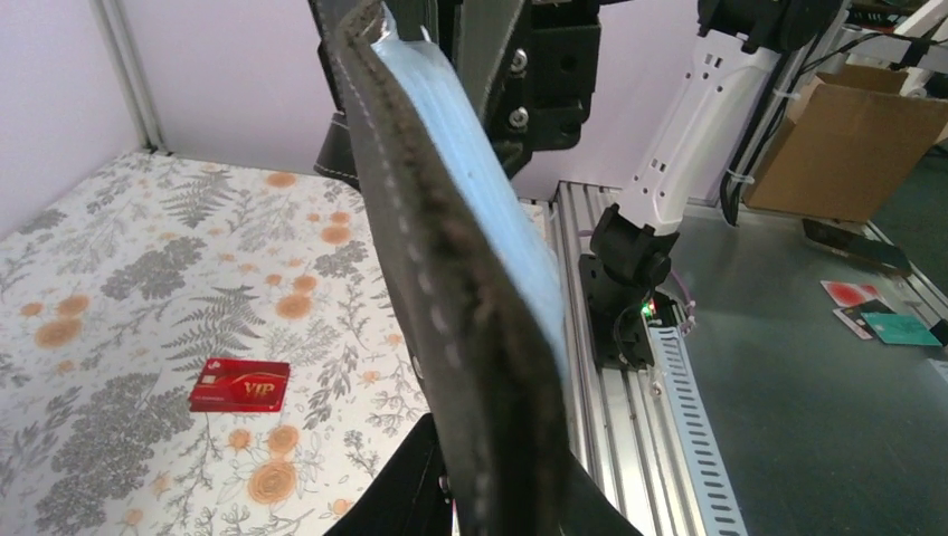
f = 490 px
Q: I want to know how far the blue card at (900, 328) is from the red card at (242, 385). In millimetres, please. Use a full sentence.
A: The actual distance between the blue card at (900, 328) and the red card at (242, 385) is close to 852 millimeters.
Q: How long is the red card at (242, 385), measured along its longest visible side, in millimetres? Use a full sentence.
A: The actual length of the red card at (242, 385) is close to 89 millimeters.
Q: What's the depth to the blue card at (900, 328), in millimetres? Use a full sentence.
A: From where the picture was taken, the blue card at (900, 328) is about 669 millimeters away.
